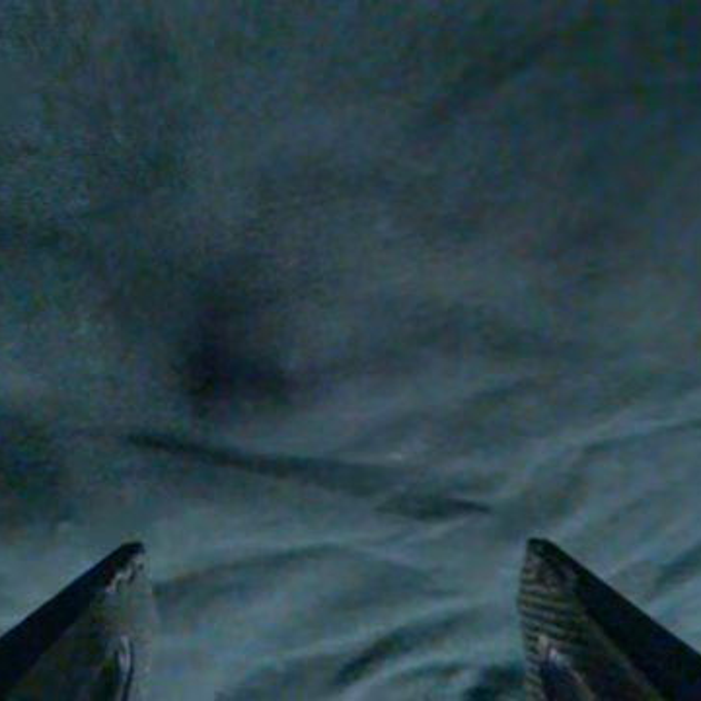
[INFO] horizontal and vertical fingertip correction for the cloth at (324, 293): Left by 0.2 centimeters, up by 3.2 centimeters
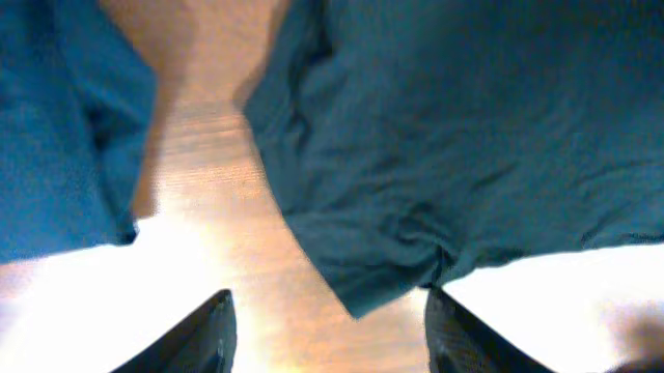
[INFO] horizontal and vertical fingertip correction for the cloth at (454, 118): Right by 9.3 centimeters, up by 0.6 centimeters
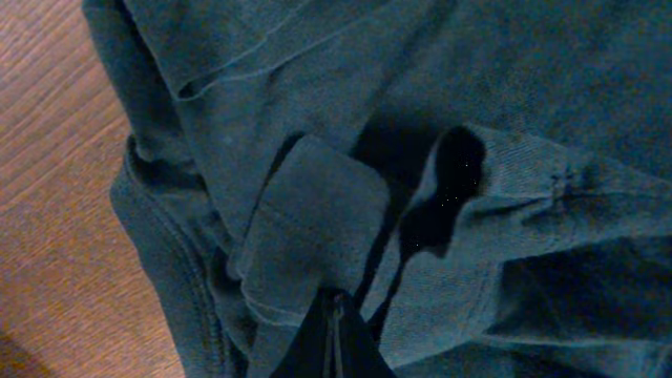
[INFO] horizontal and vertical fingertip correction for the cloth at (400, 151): Right by 2.0 centimeters, up by 3.6 centimeters
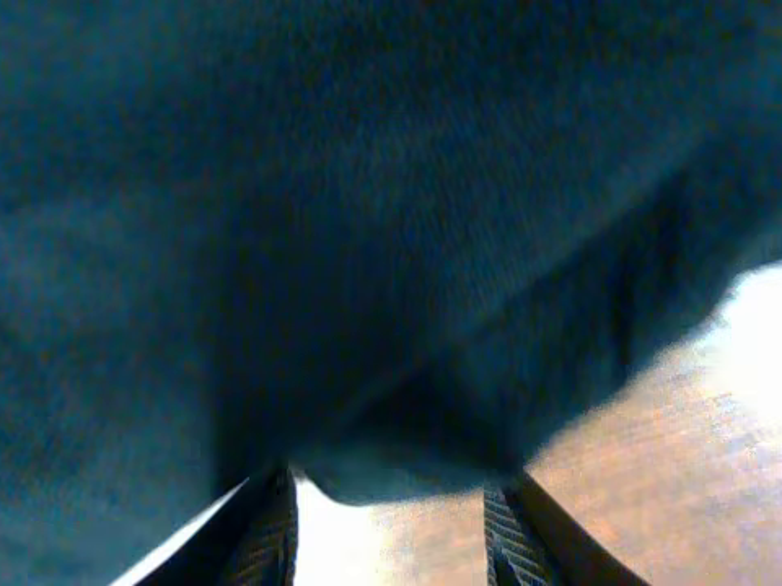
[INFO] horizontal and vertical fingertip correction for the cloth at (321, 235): Left by 1.1 centimeters, up by 4.4 centimeters
